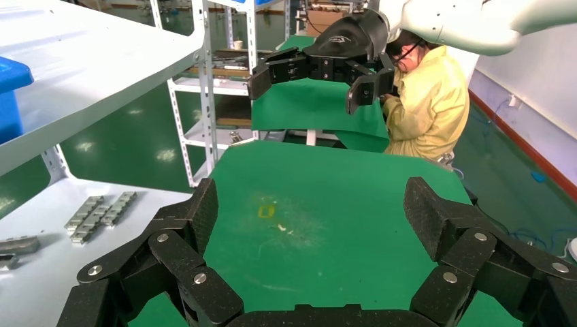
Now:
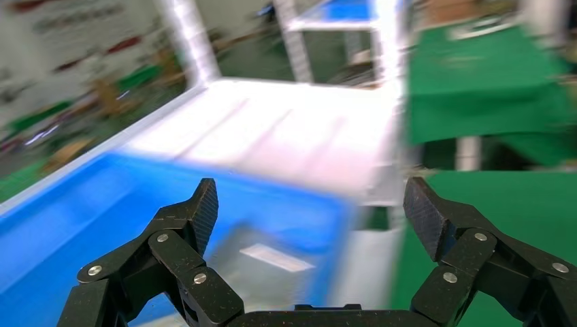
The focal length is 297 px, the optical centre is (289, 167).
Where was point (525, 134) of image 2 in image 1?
[350, 132]
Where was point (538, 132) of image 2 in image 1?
[359, 131]
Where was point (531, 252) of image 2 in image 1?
on the gripper
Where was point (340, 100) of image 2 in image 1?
[139, 35]
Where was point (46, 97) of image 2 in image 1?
out of view
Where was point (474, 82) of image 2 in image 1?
[315, 79]
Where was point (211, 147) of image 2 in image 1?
out of view
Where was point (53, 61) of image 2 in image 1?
out of view
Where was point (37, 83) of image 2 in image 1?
out of view
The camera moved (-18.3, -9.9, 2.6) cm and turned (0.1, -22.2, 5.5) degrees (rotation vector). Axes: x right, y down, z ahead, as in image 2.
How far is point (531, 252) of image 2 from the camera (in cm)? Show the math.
Match in image 1: it moves with the camera, so can't triangulate
Depth: about 9.7 cm
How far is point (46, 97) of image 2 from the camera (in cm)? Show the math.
Match in image 1: out of view, so can't triangulate
Depth: about 340.8 cm
